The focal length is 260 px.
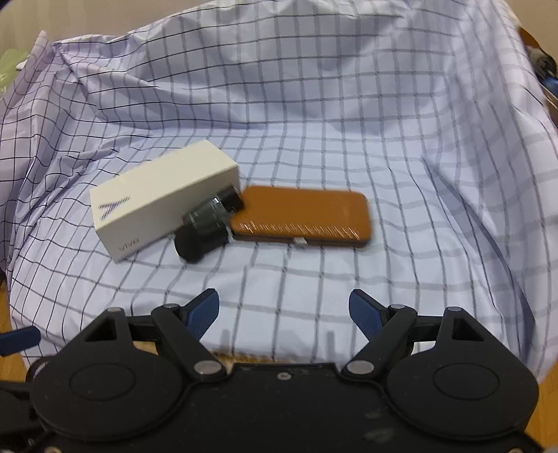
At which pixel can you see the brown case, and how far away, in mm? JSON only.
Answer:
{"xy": [303, 216], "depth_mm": 271}

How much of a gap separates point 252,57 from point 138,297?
39.0 centimetres

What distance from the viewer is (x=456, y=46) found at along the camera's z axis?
30.0cm

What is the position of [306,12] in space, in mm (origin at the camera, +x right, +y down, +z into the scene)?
(32, -353, 309)

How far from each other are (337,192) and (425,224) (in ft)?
0.366

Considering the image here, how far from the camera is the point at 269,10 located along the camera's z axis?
0.313 m

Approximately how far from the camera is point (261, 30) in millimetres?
334

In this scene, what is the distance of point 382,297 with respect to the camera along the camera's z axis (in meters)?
0.213

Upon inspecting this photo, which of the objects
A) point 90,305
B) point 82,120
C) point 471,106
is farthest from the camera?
point 82,120

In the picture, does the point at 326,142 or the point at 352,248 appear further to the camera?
the point at 326,142

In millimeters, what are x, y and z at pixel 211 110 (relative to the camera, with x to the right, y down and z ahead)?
(-132, -211, 412)

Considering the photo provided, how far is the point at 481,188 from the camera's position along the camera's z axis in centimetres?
25.0

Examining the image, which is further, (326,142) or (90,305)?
(326,142)

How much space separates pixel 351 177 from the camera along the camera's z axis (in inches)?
13.94

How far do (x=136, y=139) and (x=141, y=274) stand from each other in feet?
1.075

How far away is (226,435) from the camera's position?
0.036 m

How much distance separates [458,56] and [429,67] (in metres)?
0.069

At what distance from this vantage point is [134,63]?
1.138 feet
